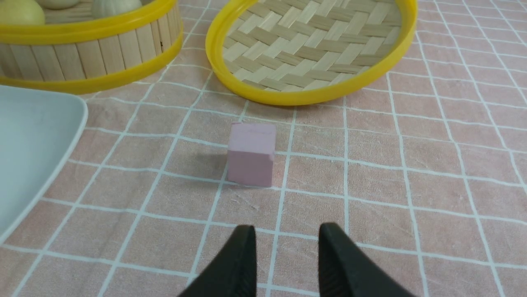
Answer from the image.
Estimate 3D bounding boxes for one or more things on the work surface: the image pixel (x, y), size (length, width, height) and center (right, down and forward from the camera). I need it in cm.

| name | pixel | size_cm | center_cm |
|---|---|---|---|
| pink block | [251, 147] | [3.5, 3.3, 3.5] | [-0.9, 0.7, 28.5] |

